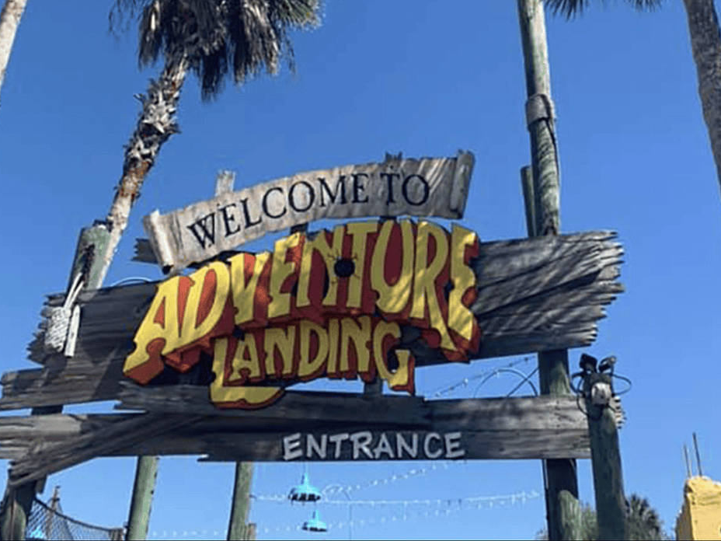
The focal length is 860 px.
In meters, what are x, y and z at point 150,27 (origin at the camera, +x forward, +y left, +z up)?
(14.76, 3.64, 4.20)

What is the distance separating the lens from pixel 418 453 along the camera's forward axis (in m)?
8.52

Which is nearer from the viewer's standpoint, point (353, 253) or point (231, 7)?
point (353, 253)

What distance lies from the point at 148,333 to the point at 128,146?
504cm

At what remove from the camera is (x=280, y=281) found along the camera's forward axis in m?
9.64

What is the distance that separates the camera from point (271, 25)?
15.4 metres

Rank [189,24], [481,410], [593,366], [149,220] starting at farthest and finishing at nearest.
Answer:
[189,24], [149,220], [481,410], [593,366]

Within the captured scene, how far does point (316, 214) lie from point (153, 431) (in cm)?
305

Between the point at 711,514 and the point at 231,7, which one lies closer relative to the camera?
the point at 711,514

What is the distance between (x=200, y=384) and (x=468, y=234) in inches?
136

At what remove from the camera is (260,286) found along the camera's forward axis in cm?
970

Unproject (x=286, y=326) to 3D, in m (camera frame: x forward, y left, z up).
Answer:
(9.54, 0.83, -0.62)

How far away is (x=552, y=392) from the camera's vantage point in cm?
852

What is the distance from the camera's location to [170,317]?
32.1ft

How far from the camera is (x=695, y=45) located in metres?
9.83

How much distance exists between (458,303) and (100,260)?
15.4 feet

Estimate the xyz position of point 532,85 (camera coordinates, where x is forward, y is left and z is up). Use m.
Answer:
(9.86, -1.98, 2.13)

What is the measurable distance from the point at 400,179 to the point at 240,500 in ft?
21.4

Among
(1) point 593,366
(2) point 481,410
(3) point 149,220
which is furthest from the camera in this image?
(3) point 149,220

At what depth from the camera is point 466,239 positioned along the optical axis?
30.7 feet

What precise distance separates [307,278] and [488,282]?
2.00 m

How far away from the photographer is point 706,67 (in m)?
9.62

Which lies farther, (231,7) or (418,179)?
(231,7)
